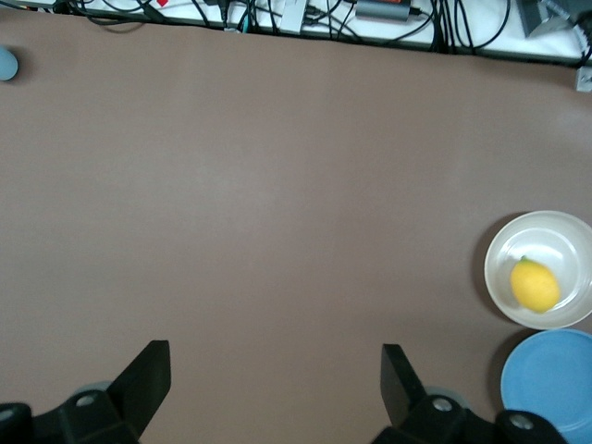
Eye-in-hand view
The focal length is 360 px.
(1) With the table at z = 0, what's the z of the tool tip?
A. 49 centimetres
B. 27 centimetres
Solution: A. 49 centimetres
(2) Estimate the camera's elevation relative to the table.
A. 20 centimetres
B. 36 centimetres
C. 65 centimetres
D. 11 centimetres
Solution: C. 65 centimetres
